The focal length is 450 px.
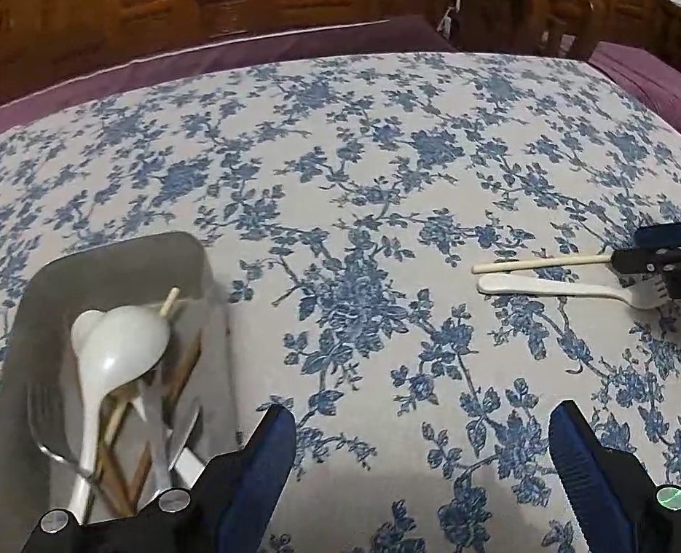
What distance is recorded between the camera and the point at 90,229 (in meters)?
0.339

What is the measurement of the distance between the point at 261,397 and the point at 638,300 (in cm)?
25.0

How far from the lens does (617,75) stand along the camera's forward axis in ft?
2.641

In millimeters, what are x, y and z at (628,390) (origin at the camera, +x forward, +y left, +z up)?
(213, -164, -66)

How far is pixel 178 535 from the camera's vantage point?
0.071 metres

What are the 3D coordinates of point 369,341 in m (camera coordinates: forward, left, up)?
(0.251, -0.016, -0.036)

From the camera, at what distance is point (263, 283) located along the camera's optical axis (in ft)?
0.937

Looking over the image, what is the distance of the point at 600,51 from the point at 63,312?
1.324 metres

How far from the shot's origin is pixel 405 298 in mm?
272

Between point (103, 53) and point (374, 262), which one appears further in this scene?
point (103, 53)

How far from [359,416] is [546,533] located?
110 millimetres

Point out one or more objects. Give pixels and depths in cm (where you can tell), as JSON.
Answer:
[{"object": "white ladle", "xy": [115, 343], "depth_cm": 21.7}, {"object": "grey metal tray", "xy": [82, 267], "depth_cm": 24.1}, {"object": "metal fork", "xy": [46, 427]}]

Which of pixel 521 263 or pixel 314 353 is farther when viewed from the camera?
pixel 521 263

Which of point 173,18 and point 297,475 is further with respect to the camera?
point 173,18

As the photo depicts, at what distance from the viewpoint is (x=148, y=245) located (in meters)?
0.242

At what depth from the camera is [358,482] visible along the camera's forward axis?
194 mm

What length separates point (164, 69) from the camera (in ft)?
3.030

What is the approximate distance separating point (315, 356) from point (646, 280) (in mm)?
233
